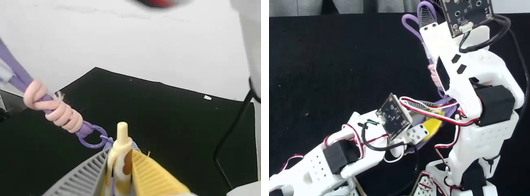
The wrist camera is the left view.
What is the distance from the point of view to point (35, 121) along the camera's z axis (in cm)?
46.2

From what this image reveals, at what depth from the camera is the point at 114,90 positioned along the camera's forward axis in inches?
21.80

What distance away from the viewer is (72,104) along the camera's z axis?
506 millimetres

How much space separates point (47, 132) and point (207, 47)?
46.7 cm

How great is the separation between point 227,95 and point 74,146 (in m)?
0.444

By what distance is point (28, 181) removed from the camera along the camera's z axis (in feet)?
1.133

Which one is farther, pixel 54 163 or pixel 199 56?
pixel 199 56

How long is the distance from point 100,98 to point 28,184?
266 millimetres

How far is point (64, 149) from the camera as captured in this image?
1.303 ft

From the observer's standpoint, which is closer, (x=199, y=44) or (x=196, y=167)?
(x=196, y=167)

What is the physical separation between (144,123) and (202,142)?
13.3cm

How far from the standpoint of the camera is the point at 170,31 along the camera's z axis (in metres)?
0.546

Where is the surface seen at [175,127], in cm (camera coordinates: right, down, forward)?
(11.4, 7.3, 43.5)

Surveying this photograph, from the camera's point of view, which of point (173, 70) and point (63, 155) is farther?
point (173, 70)

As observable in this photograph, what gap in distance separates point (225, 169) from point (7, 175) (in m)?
0.415

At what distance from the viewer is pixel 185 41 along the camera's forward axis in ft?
1.745

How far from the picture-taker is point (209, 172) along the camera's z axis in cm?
34.7

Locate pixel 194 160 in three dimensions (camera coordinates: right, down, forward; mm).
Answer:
(135, 127, 366)

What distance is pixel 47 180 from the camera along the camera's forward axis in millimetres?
345

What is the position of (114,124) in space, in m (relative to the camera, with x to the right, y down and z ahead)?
(-0.029, 0.068, 0.448)

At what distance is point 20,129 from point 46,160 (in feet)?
0.412
